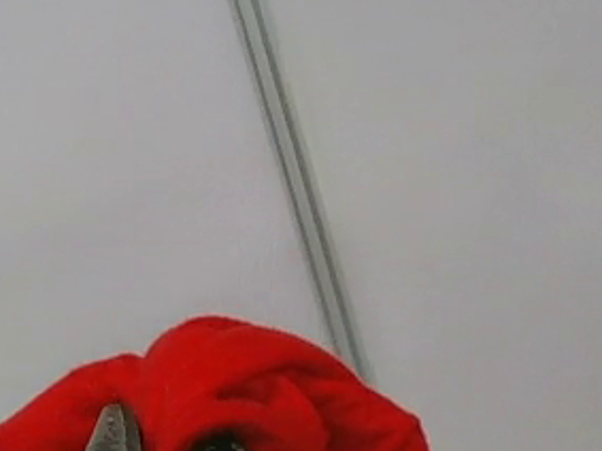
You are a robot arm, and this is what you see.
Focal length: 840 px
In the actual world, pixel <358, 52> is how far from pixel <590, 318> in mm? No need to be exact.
335
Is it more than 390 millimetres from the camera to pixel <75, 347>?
yes
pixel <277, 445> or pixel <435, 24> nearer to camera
pixel <277, 445>
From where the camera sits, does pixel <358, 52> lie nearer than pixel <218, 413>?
no
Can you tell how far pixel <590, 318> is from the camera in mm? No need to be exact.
781
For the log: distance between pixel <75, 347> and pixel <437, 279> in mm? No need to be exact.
389
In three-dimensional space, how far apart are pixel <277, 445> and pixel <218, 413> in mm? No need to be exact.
10
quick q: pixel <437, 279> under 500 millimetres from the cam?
no
